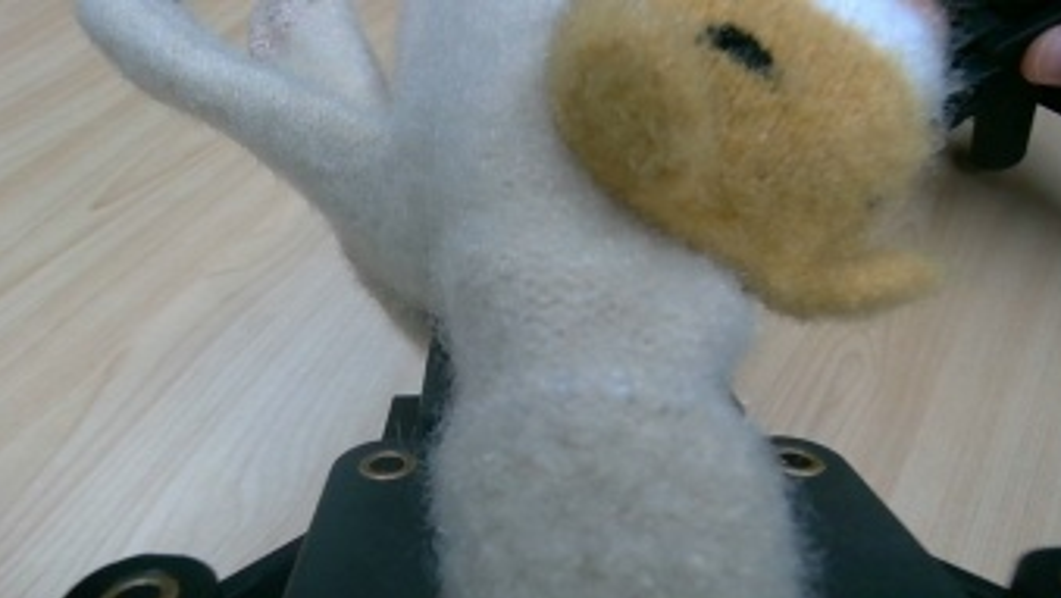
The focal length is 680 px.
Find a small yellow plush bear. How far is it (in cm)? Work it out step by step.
Position in the image: (749, 123)
Edges: (580, 158), (924, 158)
Size in pixels = 924 − 580 = 344 px
Actual size ≈ 3.3 cm
Distance = focal length × actual size / size in pixels = 680 × 3.3 / 344 = 6.5 cm
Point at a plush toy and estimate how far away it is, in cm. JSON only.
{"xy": [621, 164], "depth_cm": 6.9}
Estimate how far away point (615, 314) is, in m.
0.070
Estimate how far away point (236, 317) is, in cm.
27.0
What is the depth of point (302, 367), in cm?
26.3
